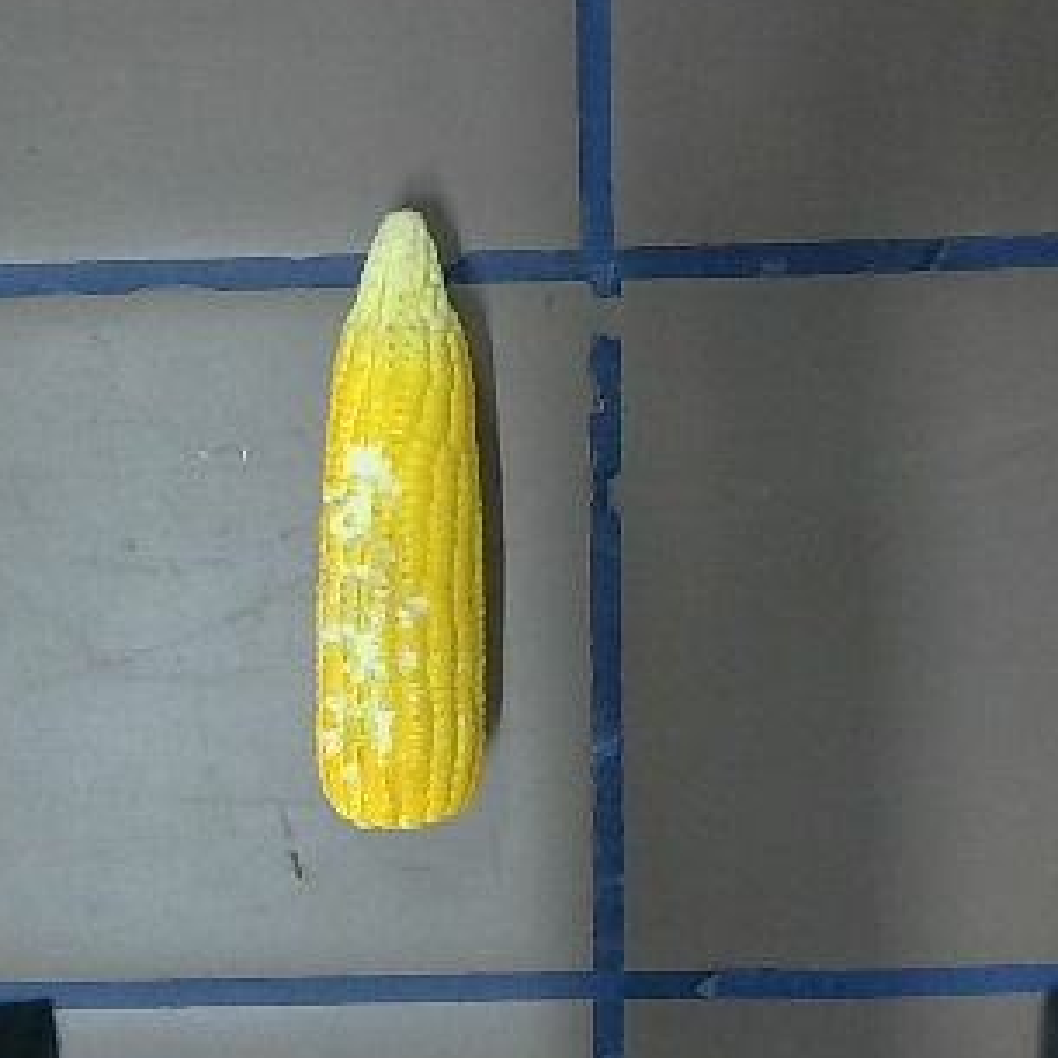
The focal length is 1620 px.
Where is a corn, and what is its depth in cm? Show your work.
Location: (397, 539)
Endpoints: (400, 213), (400, 827)
Apparent span = 827 - 213 = 614 px
Physical span: about 18.1 cm
Depth = focal length * physical span / apparent span = 1620 * 18.1 / 614 = 47.8 cm
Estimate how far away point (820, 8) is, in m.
0.48
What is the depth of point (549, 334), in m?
0.50
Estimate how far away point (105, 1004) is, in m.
0.55
